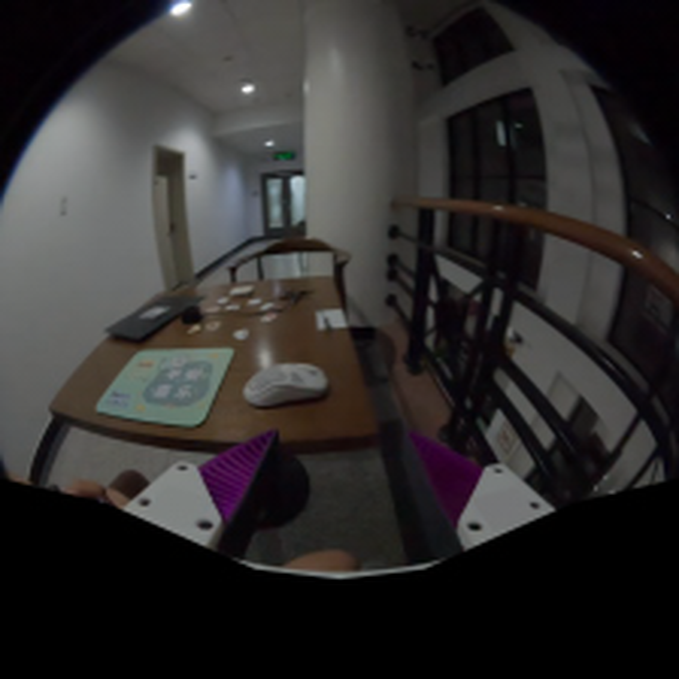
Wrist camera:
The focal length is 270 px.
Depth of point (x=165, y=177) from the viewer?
Approximately 265.7 cm

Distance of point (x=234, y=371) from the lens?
Approximately 44.6 cm

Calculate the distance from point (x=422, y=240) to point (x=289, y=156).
Approximately 652.3 cm

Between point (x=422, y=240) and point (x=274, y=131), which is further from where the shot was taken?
Point (x=274, y=131)

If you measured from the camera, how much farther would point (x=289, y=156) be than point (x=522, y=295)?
Approximately 517.1 cm

